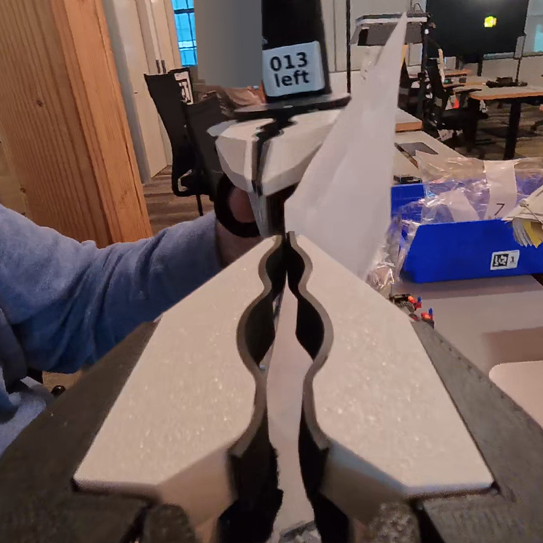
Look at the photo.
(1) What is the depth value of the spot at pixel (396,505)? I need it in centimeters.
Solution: 6.2 centimeters
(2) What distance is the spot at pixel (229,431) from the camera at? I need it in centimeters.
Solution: 7.1 centimeters
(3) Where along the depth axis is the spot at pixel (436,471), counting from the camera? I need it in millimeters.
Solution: 64 millimeters
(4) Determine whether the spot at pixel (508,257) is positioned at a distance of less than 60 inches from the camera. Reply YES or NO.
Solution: YES
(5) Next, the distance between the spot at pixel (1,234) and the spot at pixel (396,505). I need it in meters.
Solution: 0.435 meters
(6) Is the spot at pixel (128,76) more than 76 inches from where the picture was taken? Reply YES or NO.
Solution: YES
